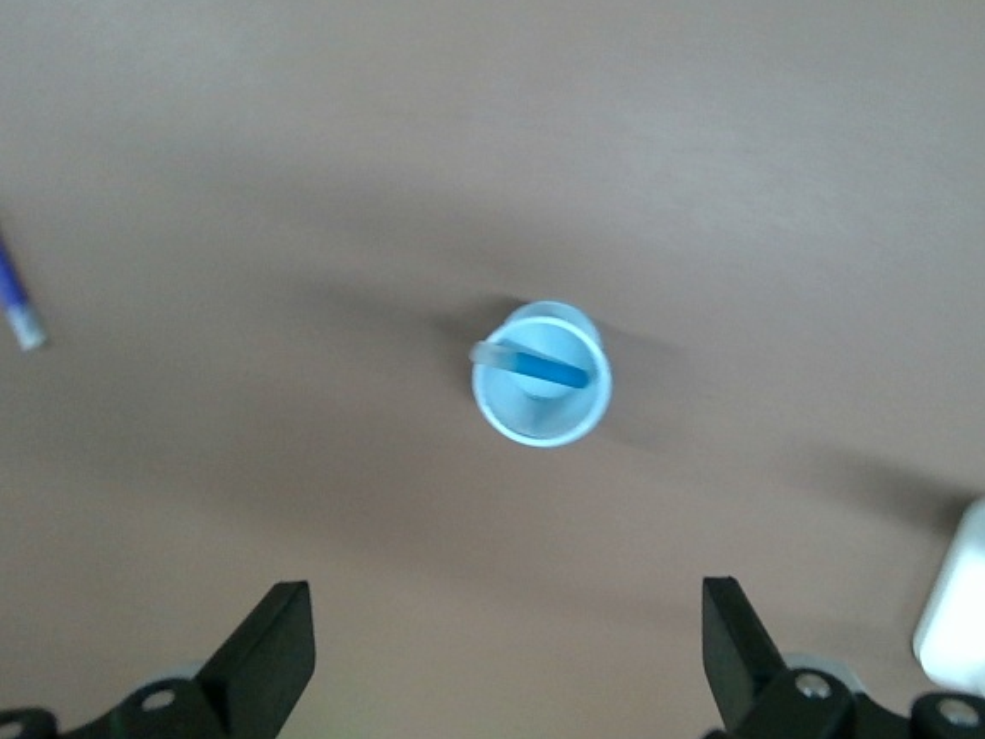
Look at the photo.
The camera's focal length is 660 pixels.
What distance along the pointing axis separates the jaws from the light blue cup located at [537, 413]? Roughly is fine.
34 centimeters
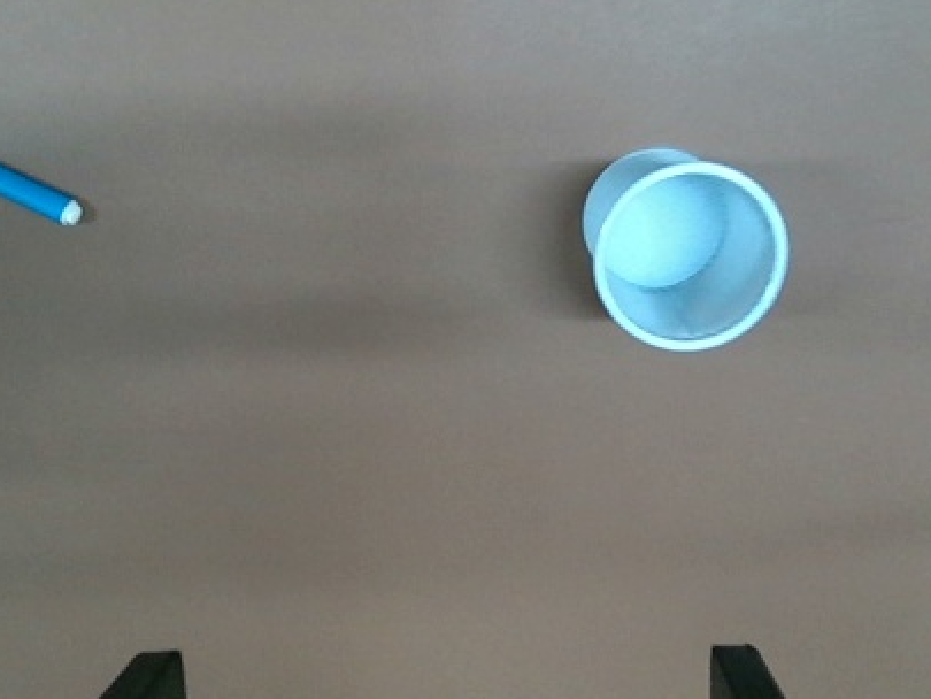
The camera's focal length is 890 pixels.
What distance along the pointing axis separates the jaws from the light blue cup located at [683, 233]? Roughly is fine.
35 centimeters
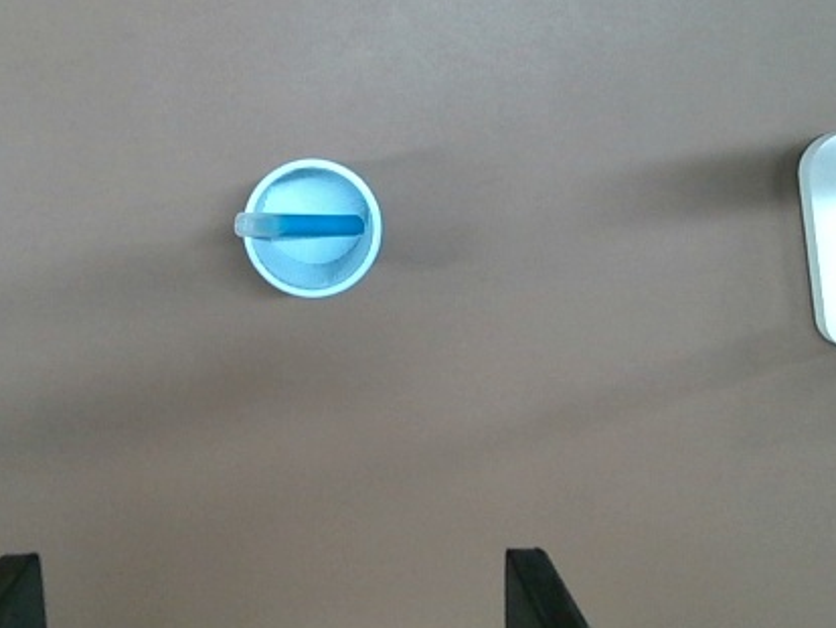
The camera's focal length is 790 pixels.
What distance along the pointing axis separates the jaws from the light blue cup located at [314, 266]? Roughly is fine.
43 centimeters
